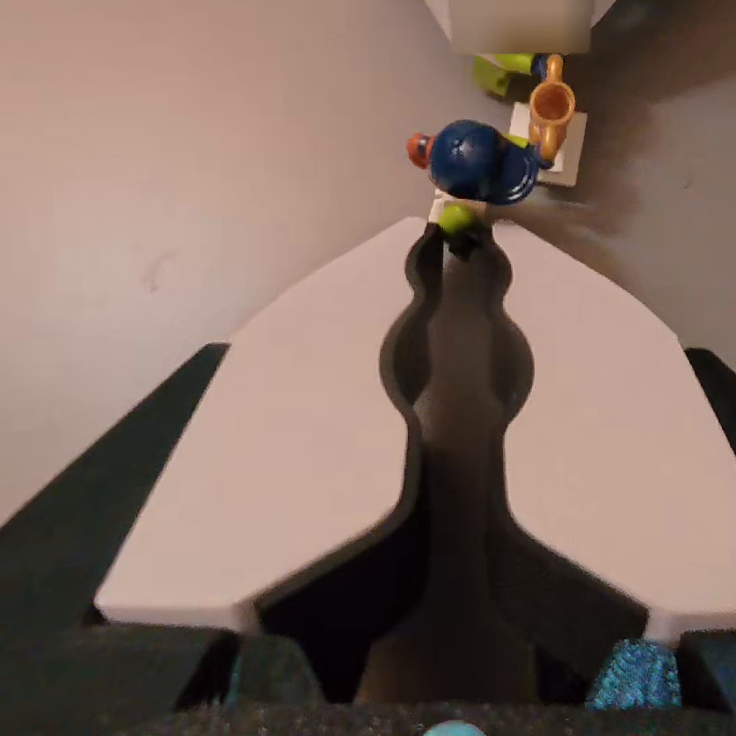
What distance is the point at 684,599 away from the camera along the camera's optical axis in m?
0.06

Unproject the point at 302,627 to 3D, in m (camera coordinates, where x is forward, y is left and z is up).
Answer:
(0.071, 0.005, -0.023)

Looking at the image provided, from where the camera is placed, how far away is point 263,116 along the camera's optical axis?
163 mm

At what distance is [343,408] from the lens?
0.284 ft

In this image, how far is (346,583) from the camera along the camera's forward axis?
71 millimetres

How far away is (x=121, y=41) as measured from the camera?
17.1 centimetres

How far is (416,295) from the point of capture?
0.10 metres

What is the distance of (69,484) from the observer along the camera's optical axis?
0.267ft

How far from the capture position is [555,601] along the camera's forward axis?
71 mm

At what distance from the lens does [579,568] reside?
0.221 ft
